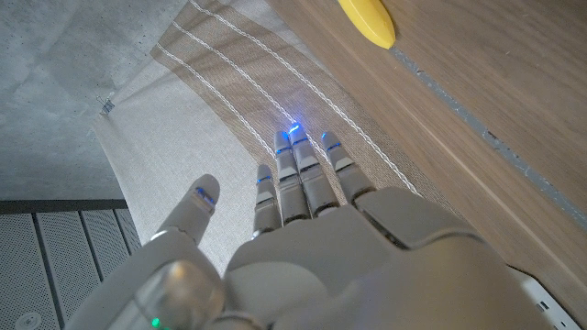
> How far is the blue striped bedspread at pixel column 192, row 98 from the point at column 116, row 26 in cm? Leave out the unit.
no blue striped bedspread visible
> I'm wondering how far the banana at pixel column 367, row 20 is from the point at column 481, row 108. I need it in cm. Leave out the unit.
16.0
